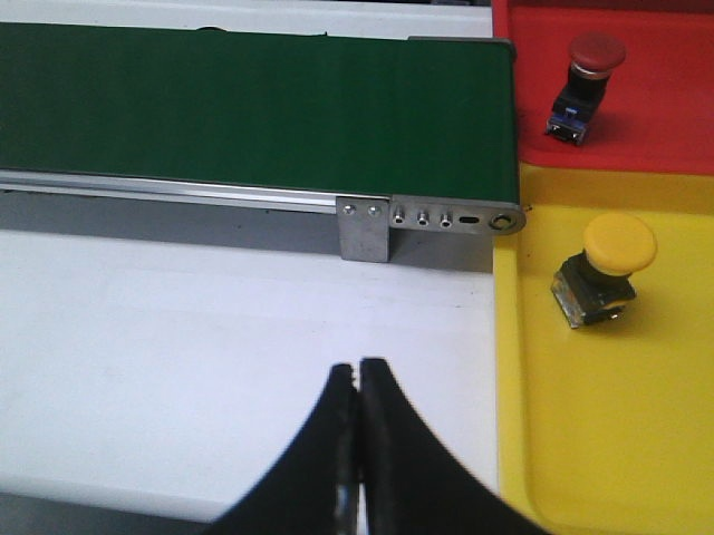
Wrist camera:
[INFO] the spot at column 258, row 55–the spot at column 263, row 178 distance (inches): 4.7
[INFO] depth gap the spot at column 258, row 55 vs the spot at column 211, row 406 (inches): 2.9
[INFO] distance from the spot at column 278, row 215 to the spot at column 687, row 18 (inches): 17.0
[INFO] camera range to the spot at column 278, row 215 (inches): 16.4
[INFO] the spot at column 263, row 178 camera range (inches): 13.5
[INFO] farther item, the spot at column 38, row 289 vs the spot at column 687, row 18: spot at column 687, row 18
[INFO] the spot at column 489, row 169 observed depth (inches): 13.3
